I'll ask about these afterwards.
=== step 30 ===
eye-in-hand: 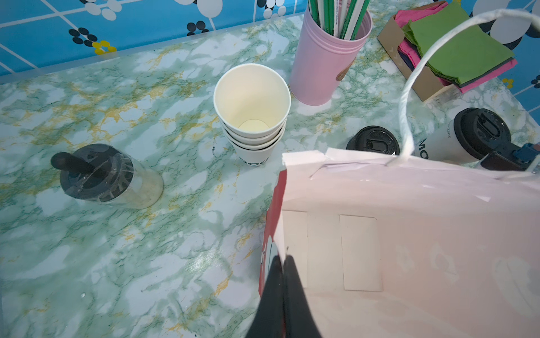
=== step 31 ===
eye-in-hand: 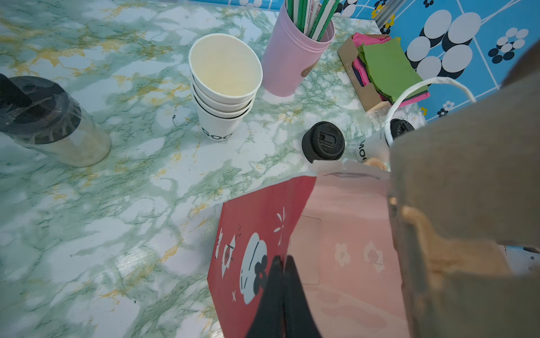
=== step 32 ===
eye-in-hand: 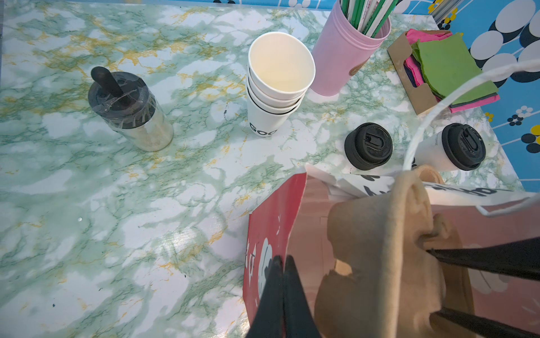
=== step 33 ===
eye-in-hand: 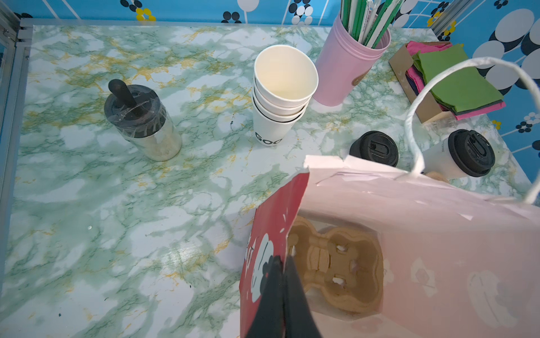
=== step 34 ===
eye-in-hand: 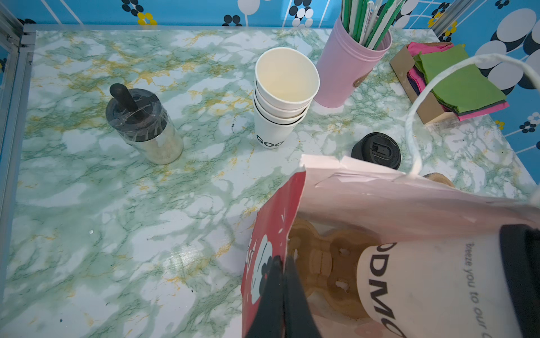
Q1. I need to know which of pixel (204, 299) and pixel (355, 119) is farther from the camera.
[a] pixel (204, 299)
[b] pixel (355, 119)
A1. b

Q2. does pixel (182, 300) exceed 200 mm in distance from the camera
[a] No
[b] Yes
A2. b

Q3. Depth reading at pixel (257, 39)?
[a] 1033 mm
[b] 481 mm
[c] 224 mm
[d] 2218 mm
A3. b

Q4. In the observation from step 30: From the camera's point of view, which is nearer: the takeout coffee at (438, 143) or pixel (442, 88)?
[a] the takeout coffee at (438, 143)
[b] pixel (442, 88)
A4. a

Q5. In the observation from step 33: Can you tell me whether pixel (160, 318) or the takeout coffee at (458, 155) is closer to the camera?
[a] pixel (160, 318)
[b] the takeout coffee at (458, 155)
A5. a

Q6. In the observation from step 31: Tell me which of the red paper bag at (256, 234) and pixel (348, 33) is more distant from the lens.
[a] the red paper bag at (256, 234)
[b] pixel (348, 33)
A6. b

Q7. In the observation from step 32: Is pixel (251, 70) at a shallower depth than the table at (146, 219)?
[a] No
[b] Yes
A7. b

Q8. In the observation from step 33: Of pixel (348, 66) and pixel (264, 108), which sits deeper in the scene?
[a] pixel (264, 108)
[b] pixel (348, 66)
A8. b

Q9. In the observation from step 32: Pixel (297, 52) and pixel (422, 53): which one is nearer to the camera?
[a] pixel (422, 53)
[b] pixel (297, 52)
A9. b

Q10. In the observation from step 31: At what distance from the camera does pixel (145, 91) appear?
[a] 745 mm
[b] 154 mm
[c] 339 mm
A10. c

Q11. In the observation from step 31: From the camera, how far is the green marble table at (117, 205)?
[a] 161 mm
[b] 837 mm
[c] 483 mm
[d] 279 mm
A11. d

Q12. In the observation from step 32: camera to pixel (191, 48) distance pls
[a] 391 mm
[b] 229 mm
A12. a

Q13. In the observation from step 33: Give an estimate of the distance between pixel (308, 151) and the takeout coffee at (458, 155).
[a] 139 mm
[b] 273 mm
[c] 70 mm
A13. b

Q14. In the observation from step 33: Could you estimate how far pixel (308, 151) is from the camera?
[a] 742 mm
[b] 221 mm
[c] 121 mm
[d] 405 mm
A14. d

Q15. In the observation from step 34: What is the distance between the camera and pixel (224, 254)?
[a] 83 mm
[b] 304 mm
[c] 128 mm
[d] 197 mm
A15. b

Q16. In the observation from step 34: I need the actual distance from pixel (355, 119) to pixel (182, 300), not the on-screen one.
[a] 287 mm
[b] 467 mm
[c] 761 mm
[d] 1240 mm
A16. b

